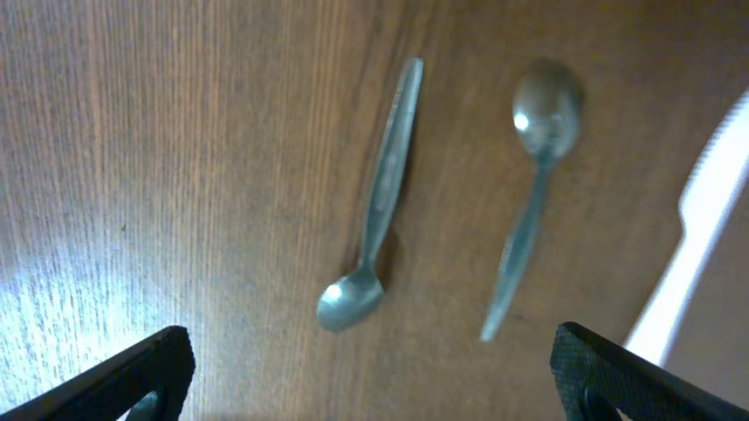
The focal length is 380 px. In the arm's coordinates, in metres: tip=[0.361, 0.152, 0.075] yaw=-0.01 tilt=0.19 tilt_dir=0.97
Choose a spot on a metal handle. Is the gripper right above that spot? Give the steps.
Metal handle: pixel (393, 150)
Going straight down, the gripper lands at: (353, 230)
Offset right in the image ≈ 0.018 m
Offset up in the image ≈ 0.037 m
Image right, in the arm's axes = (cos(yaw), sin(yaw)) = (cos(-0.01), sin(-0.01)) = (1.000, -0.010)
Image up, in the arm's axes = (-sin(yaw), cos(yaw)) = (0.010, 1.000)
Move = offset right × image right + offset up × image up = 0.018 × (1.000, -0.010) + 0.037 × (0.010, 1.000) = (0.018, 0.037) m
Goal = tip + move = (0.361, 0.152) + (0.018, 0.037) = (0.379, 0.189) m
Length of the move = √(0.018² + 0.037²) = 0.041 m
Lined up (within 0.02 m)? 0.041 ≥ 0.02, so no
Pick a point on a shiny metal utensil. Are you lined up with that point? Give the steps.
Shiny metal utensil: pixel (352, 297)
Going straight down, the gripper lands at: (353, 230)
Offset right in the image ≈ -0.001 m
Offset up in the image ≈ -0.028 m
Image right, in the arm's axes = (cos(yaw), sin(yaw)) = (cos(-0.01), sin(-0.01)) = (1.000, -0.010)
Image up, in the arm's axes = (-sin(yaw), cos(yaw)) = (0.010, 1.000)
Move = offset right × image right + offset up × image up = -0.001 × (1.000, -0.010) + (-0.028) × (0.010, 1.000) = (-0.001, -0.028) m
Goal = tip + move = (0.361, 0.152) + (-0.001, -0.028) = (0.360, 0.124) m
Length of the move = √((-0.001)² + (-0.028)²) = 0.028 m
Lined up (within 0.02 m)? 0.028 ≥ 0.02, so no
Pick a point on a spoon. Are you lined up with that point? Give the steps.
Spoon: pixel (547, 104)
Going straight down, the gripper lands at: (353, 230)
Offset right in the image ≈ 0.085 m
Offset up in the image ≈ 0.057 m
Image right, in the arm's axes = (cos(yaw), sin(yaw)) = (cos(-0.01), sin(-0.01)) = (1.000, -0.010)
Image up, in the arm's axes = (-sin(yaw), cos(yaw)) = (0.010, 1.000)
Move = offset right × image right + offset up × image up = 0.085 × (1.000, -0.010) + 0.057 × (0.010, 1.000) = (0.086, 0.056) m
Goal = tip + move = (0.361, 0.152) + (0.086, 0.056) = (0.447, 0.208) m
Length of the move = √(0.086² + 0.056²) = 0.103 m
Lined up (within 0.02 m)? 0.103 ≥ 0.02, so no
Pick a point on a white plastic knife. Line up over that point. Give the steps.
White plastic knife: pixel (714, 186)
Going straight down, the gripper lands at: (353, 230)
Offset right in the image ≈ 0.180 m
Offset up in the image ≈ 0.019 m
Image right, in the arm's axes = (cos(yaw), sin(yaw)) = (cos(-0.01), sin(-0.01)) = (1.000, -0.010)
Image up, in the arm's axes = (-sin(yaw), cos(yaw)) = (0.010, 1.000)
Move = offset right × image right + offset up × image up = 0.180 × (1.000, -0.010) + 0.019 × (0.010, 1.000) = (0.180, 0.017) m
Goal = tip + move = (0.361, 0.152) + (0.180, 0.017) = (0.541, 0.169) m
Length of the move = √(0.180² + 0.017²) = 0.181 m
Already lined up (within 0.02 m)? 0.181 ≥ 0.02, so no
